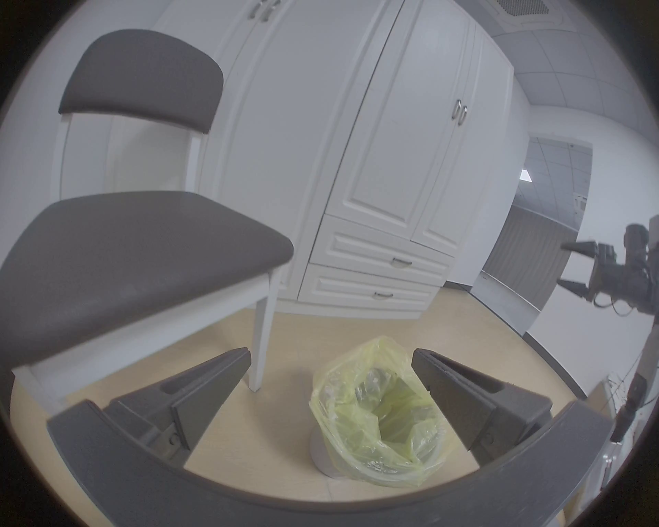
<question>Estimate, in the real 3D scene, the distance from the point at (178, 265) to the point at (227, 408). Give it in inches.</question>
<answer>My estimate is 17.5 inches.</answer>
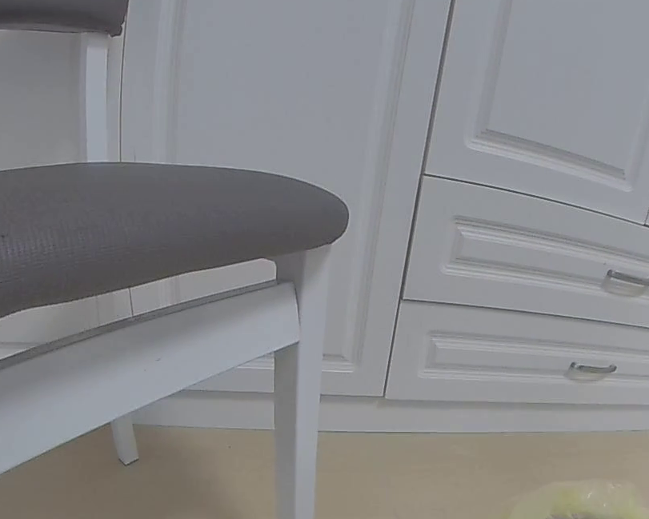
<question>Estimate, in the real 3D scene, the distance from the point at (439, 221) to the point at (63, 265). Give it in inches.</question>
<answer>My estimate is 20.5 inches.</answer>
